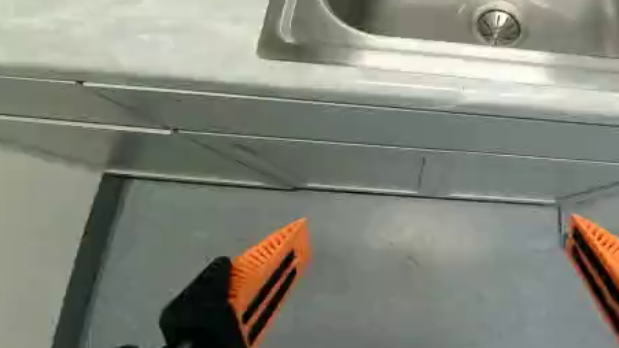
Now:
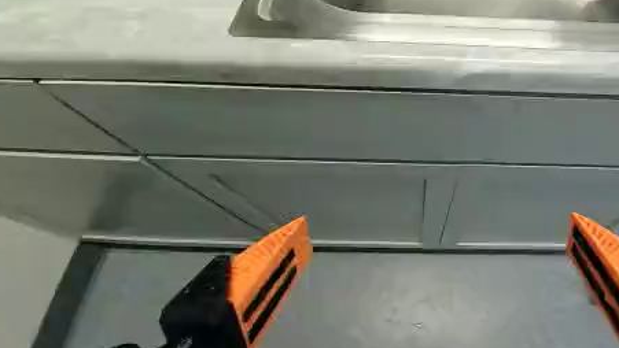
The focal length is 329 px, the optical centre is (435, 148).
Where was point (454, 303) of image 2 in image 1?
[443, 239]
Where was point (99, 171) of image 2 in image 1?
[131, 135]
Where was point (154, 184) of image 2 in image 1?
[181, 145]
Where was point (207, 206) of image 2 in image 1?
[227, 159]
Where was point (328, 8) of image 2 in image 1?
[345, 30]
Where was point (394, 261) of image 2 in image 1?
[392, 201]
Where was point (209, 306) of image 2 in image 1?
on the gripper
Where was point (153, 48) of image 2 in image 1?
[190, 68]
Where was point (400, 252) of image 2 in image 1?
[397, 194]
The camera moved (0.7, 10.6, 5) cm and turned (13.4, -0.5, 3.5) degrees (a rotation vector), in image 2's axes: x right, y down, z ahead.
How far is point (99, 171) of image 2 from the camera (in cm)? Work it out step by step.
Match in image 1: (131, 135)
Lens distortion: too large to triangulate
Depth by eye ~ 51.4 cm
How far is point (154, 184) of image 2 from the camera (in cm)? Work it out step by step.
Match in image 1: (181, 145)
Lens distortion: small
Without the rotation = (181, 145) rotated by (-13.4, 0.5, -3.5) degrees = (180, 239)
Shift in y = 239 - 184 = 55 px
Pixels from centre = 239 - 148 = 91 px
Depth = (focal length * move down - pixels from centre * move ahead) / shift = (329 * 10.6 - 91 * 5) / 55 = (3487.4 - 455) / 55 = 3032.4 / 55 = 55.1 cm
